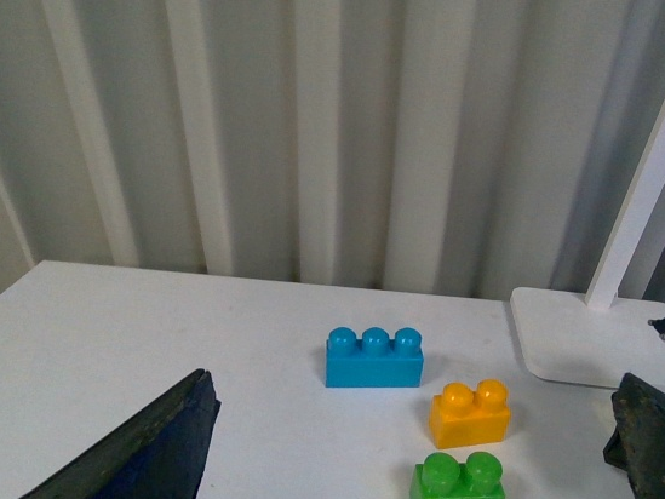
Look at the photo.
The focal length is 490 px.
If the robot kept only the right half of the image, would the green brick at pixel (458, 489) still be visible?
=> yes
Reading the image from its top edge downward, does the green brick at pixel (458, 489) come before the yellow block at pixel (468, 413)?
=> no
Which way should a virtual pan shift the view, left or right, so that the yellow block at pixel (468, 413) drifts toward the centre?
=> right
